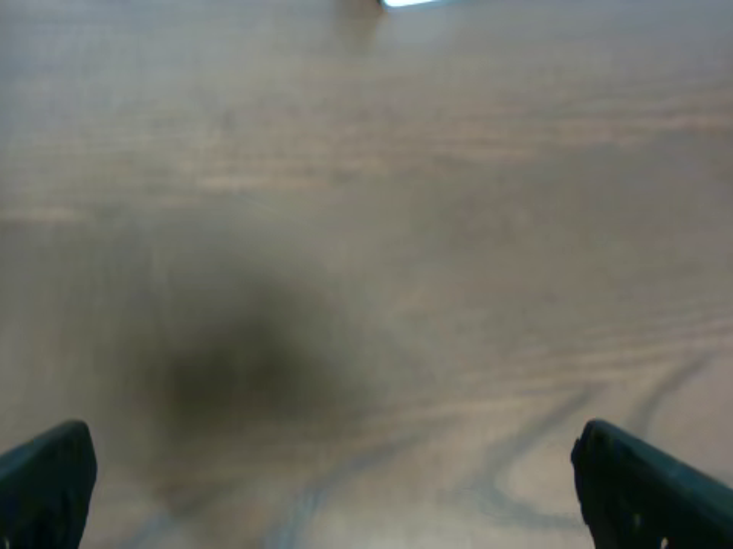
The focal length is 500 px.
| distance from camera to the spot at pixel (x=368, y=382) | 291 millimetres. |
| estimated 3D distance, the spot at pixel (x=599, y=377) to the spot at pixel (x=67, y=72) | 444 millimetres. |
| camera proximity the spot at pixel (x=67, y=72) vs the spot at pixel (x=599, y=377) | The spot at pixel (x=599, y=377). |
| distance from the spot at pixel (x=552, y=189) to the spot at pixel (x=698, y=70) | 245 millimetres. |
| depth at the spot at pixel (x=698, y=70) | 496 millimetres. |
